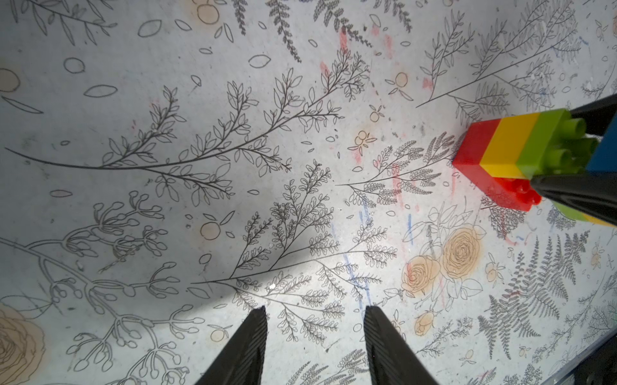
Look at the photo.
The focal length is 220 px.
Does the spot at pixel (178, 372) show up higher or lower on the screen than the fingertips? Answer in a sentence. The spot at pixel (178, 372) is lower in the camera image.
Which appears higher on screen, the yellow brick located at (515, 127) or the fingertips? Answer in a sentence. In the 2D image, the yellow brick located at (515, 127) appears higher than the fingertips.
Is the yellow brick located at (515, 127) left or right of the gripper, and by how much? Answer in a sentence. Lining my fingers up with the yellow brick located at (515, 127) takes a sideways move of 4.6 in right.
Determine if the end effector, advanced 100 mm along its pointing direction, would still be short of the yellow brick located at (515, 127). No
